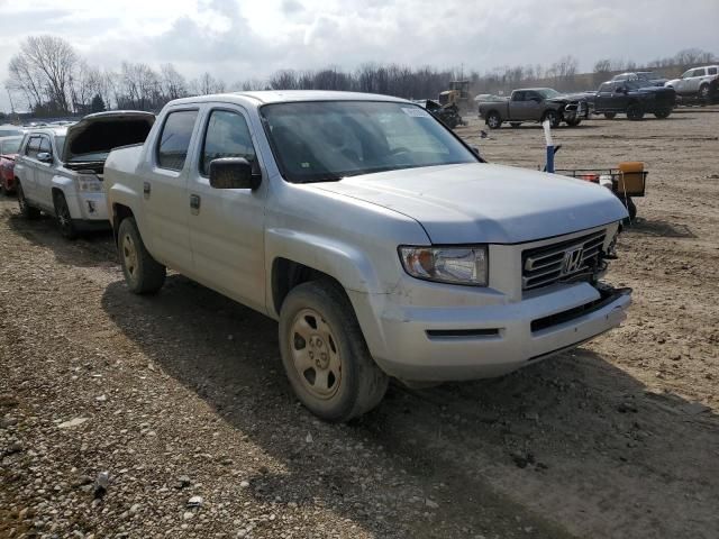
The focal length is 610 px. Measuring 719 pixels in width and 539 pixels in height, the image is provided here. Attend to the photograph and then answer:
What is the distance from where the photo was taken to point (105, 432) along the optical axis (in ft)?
11.9

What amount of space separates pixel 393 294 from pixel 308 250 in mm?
663

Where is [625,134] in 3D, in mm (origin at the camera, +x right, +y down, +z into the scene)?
(9811, -4999, 22578)

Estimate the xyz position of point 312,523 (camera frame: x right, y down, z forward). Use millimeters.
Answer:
(-215, 1174, 2820)

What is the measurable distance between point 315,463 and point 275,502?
0.37m

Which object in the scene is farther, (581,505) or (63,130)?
(63,130)

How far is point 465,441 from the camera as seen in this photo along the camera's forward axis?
3477 millimetres

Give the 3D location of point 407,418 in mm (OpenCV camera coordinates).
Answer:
(294, 916, 3764)

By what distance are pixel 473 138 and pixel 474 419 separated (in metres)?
26.1

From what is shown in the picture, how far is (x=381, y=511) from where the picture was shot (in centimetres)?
290

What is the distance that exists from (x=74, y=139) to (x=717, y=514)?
9.87m

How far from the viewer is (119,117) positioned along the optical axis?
31.8 feet

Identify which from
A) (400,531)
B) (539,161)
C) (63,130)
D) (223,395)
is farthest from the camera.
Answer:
(539,161)

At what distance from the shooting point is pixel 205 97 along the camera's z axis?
493 centimetres

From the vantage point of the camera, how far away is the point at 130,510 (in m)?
2.94

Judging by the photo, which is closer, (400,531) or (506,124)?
(400,531)

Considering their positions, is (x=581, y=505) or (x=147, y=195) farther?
(x=147, y=195)

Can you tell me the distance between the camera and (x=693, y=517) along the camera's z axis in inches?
110

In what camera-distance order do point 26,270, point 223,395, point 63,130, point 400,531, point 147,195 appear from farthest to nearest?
point 63,130
point 26,270
point 147,195
point 223,395
point 400,531

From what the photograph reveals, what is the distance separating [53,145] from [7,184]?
5.78 meters

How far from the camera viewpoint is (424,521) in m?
2.82

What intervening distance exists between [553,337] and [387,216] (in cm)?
104

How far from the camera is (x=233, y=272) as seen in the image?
4.28 m
